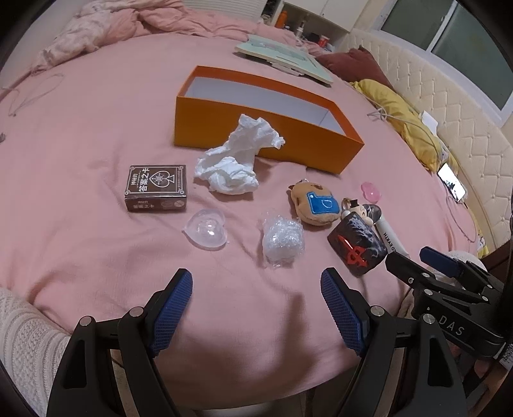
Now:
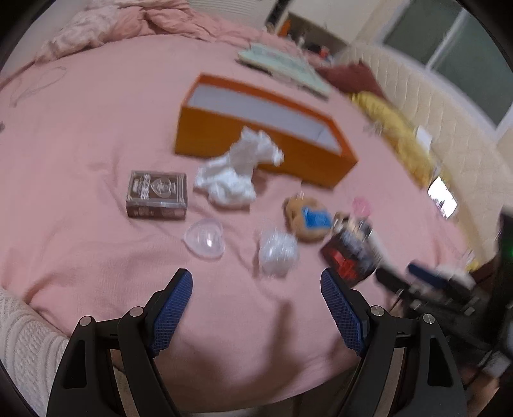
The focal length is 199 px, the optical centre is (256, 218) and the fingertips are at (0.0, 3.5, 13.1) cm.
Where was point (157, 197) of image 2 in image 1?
[156, 189]
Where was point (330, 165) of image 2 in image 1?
[334, 150]
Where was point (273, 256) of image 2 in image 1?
[277, 244]
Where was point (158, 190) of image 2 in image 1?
[157, 182]
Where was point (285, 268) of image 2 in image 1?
[291, 255]
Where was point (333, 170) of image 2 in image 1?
[338, 154]
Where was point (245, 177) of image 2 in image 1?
[246, 165]
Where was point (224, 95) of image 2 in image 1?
[222, 86]
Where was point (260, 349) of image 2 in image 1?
[267, 342]
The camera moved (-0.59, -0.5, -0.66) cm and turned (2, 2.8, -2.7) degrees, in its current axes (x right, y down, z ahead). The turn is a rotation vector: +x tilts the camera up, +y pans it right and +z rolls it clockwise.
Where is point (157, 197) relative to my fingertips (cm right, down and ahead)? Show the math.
Same point in image 1: (156, 189)
Lens distortion: large, but it has little effect on this depth
Corrected for the turn = (156, 189) rotated by (-2, -2.8, 2.7) degrees = (145, 190)
Disparity in x = 145 - 157 = -12 px
Pixels from centre = 145 - 256 = -111 px
Depth = (focal length * move right - pixels from centre * move ahead) / disparity = (199 * (-0.59) - (-111) * (-0.66)) / (-12) = (-117.41 - 73.26) / (-12) = -190.67 / (-12) = 15.9 cm
Right of the camera ≈ -8.7 cm
Down from the camera ≈ -1.8 cm
Offset = (right, down, depth) - fingertips = (-8.7, -1.8, 15.9) - (0.0, 3.5, 13.1) = (-8.7, -5.3, 2.8) cm
If I closed now, would that point be between the fingertips? no
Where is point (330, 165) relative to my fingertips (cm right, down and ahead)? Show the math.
Same point in image 1: (334, 150)
Lens distortion: too large to triangulate
Depth ≈ 25.0 cm
Right of the camera ≈ 10.1 cm
Down from the camera ≈ -7.1 cm
Offset = (right, down, depth) - fingertips = (10.1, -7.1, 25.0) - (0.0, 3.5, 13.1) = (10.1, -10.6, 11.9) cm
If I closed now, would that point be between the fingertips? no
